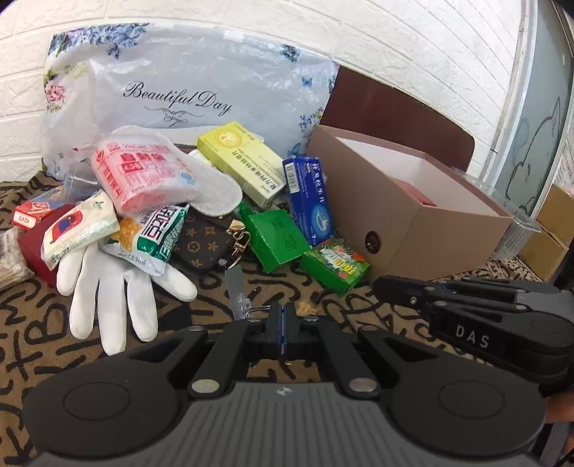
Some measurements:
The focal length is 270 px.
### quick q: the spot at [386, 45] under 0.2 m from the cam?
no

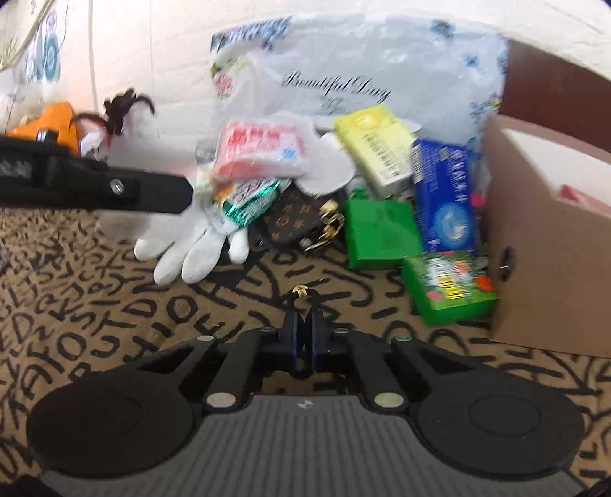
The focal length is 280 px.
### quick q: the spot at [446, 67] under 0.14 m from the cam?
no

